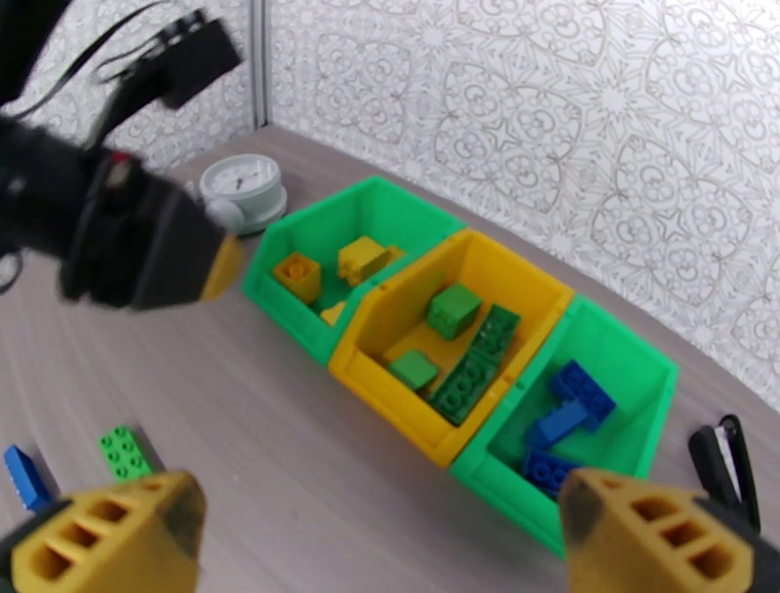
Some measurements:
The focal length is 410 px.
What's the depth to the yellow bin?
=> 13 inches
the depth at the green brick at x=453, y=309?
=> 14 inches
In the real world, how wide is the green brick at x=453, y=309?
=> 2 inches
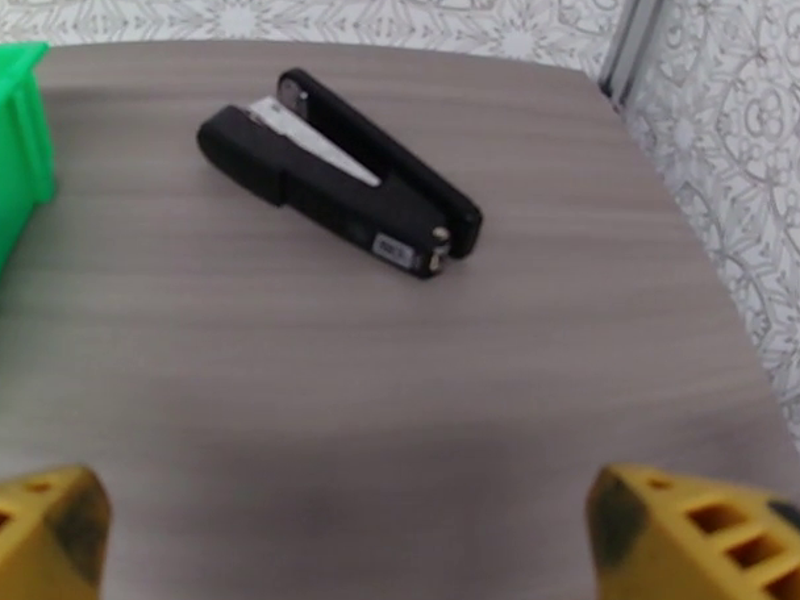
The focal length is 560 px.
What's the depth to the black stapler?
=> 11 inches
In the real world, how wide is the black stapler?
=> 2 inches
